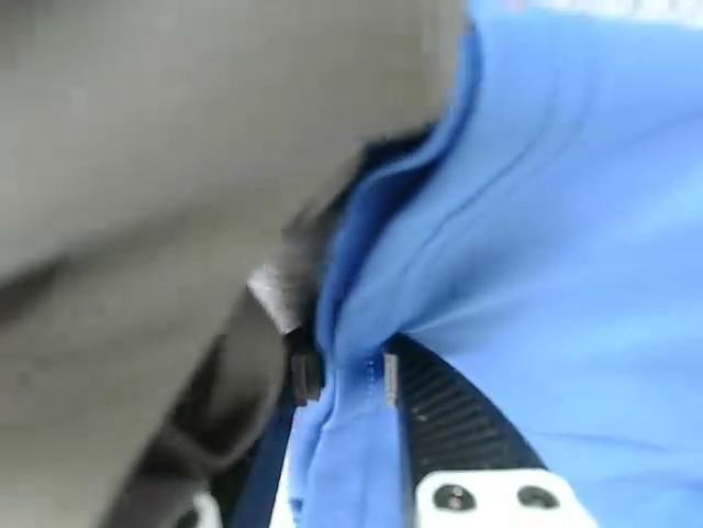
Operator: Not the pixel distance, the real one: how far is the spot at [488, 259] from the blue shirt @ [549, 220] (inches)?
Robot: 0.6 in.
Operator: Find the distance between the spot at [319, 431] and the camera.
A) 3.2 in
B) 8.7 in
C) 5.3 in
Robot: C
Operator: which is deeper the spot at [430, 394] or the spot at [227, 512]
A) the spot at [227, 512]
B) the spot at [430, 394]
Robot: B
